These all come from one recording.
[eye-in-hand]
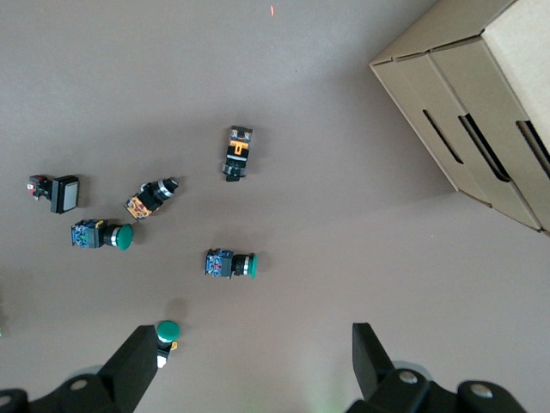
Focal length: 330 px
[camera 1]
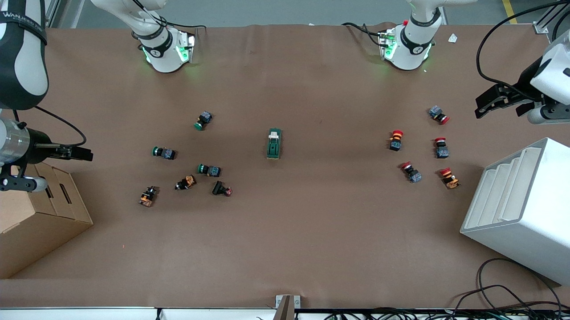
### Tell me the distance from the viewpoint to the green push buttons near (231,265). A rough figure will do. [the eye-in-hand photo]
I'd estimate 52 centimeters.

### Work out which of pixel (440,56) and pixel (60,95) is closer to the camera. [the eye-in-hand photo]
Pretty sure it's pixel (440,56).

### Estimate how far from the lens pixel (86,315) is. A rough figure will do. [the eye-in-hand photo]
Roughly 57 centimeters.

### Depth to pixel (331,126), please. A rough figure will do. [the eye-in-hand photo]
Maybe 48 centimeters.

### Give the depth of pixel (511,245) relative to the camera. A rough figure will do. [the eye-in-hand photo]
56 centimeters or so.

